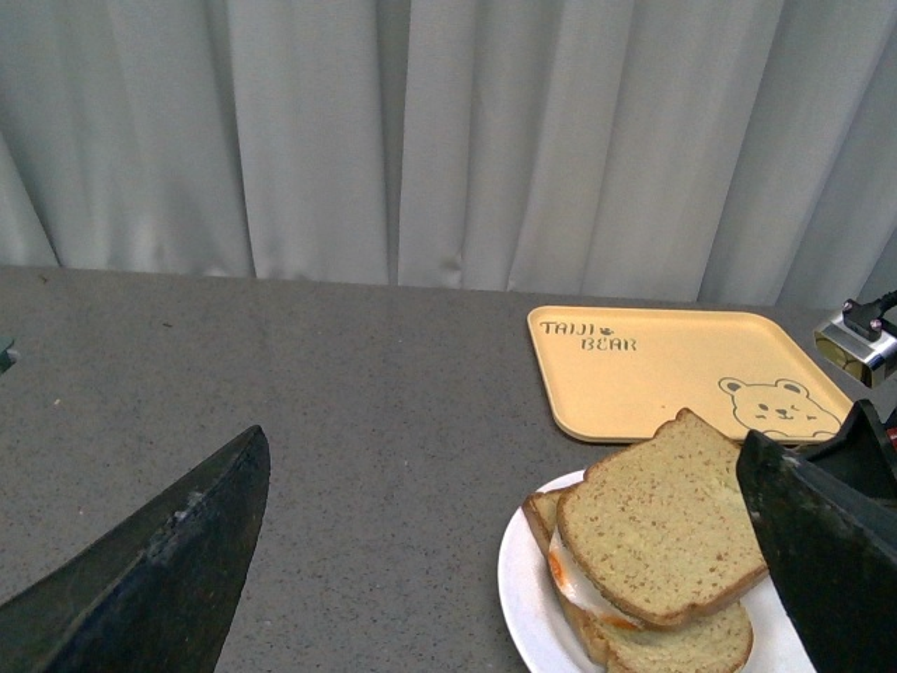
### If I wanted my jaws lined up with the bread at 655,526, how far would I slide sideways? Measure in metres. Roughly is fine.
Right: 0.12 m

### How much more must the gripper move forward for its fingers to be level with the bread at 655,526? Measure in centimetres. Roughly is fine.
16 cm

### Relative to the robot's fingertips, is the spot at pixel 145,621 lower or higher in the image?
Lower

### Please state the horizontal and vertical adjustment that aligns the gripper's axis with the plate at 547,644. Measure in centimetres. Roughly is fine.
Right: 5 cm, then down: 24 cm

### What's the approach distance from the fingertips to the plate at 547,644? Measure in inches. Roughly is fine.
5 in

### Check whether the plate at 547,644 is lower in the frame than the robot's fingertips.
Yes

